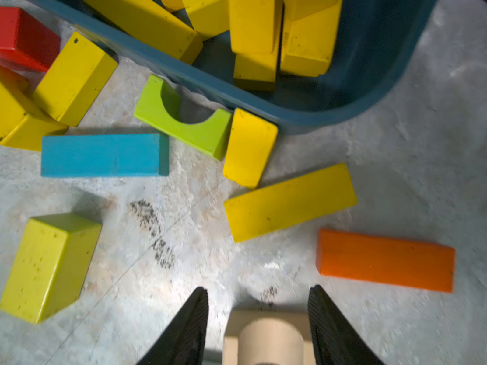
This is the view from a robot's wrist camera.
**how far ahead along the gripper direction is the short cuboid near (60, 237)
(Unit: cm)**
4.0 centimetres

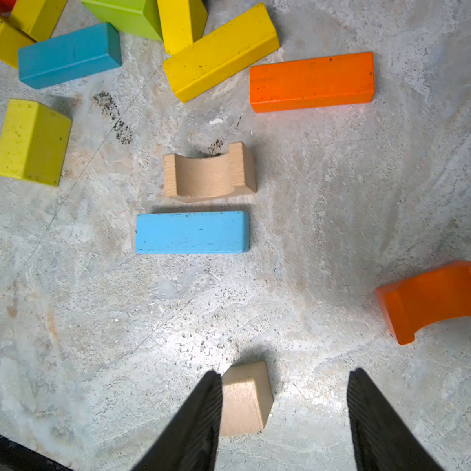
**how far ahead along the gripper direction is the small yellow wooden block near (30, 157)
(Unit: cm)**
14.7 centimetres

